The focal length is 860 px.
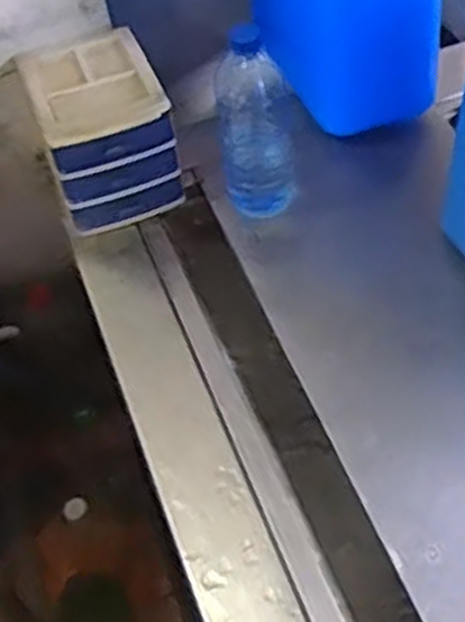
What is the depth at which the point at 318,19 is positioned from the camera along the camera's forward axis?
38.60 inches

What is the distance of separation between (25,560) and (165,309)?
608mm

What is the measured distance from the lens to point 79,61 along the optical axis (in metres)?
1.00

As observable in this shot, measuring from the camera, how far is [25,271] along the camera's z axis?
4.158ft

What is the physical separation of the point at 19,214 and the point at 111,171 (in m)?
0.26

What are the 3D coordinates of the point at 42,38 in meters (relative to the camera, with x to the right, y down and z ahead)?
(-0.226, -0.322, 1.010)

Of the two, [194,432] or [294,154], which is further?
[294,154]

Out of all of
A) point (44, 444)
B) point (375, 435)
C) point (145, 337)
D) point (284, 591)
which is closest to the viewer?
point (284, 591)

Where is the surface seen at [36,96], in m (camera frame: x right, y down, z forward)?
(-0.222, -0.245, 0.978)

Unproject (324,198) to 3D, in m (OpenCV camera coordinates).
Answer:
(0.113, -0.138, 1.046)

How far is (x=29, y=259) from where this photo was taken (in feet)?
4.12

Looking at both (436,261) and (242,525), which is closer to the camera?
(242,525)

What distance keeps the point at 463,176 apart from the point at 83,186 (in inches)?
16.74

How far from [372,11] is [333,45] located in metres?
0.06

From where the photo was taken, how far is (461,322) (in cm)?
92.1

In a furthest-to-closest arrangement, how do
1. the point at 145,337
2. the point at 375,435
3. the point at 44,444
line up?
the point at 44,444 → the point at 145,337 → the point at 375,435

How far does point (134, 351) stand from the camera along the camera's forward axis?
0.96 meters

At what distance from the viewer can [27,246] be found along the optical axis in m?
1.24

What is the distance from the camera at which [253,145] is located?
3.250 ft

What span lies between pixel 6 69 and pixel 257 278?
0.39 metres

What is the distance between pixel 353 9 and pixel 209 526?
58.8cm

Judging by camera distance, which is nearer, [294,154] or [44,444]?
[294,154]

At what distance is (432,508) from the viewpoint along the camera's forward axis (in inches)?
31.78
